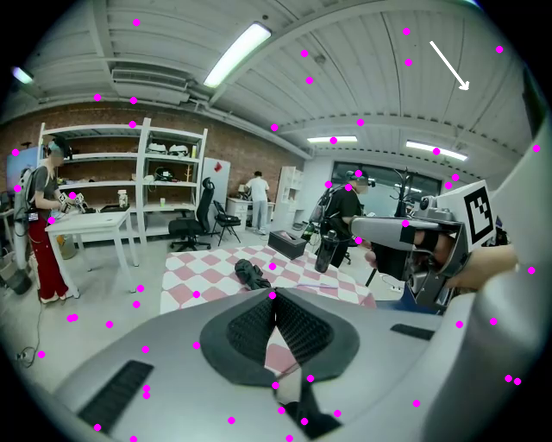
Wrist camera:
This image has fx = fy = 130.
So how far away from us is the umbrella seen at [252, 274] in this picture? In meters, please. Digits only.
0.48
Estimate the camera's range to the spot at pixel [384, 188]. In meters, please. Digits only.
3.50
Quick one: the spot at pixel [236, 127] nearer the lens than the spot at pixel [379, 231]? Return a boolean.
false
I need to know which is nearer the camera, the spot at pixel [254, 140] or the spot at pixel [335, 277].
spot at pixel [335, 277]
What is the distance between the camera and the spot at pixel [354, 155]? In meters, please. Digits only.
3.75
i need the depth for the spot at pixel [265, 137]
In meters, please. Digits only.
3.21
